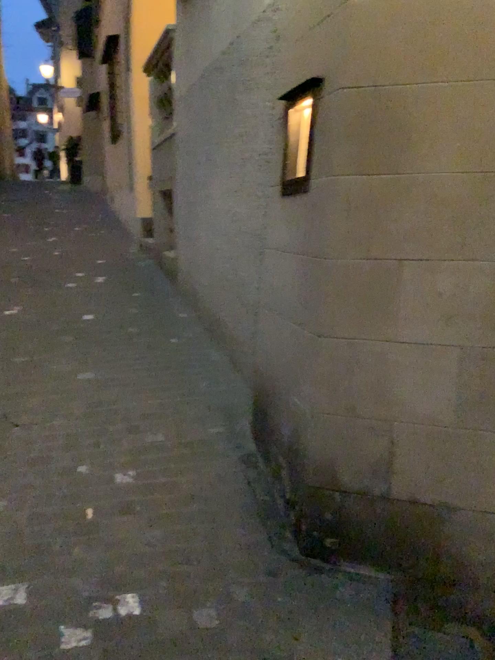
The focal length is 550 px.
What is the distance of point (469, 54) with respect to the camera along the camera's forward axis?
6.07 feet

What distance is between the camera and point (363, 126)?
1.99 m

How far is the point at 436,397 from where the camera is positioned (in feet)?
6.57

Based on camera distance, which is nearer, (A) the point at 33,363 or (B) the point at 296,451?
(B) the point at 296,451

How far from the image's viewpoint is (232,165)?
11.4 ft

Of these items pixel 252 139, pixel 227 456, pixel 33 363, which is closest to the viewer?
pixel 227 456

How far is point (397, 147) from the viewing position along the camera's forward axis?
6.42 feet

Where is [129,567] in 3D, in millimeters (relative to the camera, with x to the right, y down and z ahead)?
(-437, 908, 2041)

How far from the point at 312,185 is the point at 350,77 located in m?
0.41

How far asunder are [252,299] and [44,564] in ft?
5.66

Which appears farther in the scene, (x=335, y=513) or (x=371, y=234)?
(x=335, y=513)

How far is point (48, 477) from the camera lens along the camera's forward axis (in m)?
2.56

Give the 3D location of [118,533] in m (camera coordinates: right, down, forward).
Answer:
(-0.52, 0.85, 2.21)

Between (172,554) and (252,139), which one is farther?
(252,139)

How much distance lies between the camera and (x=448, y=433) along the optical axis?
2.00m

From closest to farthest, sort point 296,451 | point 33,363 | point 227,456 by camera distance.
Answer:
point 296,451 → point 227,456 → point 33,363

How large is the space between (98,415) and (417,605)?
1.91 m

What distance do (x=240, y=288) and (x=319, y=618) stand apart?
2023 millimetres

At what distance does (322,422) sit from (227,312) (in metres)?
1.83

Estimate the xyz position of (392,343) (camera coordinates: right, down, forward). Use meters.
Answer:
(0.54, 0.07, 2.03)

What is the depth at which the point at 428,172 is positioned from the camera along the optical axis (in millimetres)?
1933

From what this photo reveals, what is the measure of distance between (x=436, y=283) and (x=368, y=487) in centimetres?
81

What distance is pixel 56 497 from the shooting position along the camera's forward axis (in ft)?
7.93
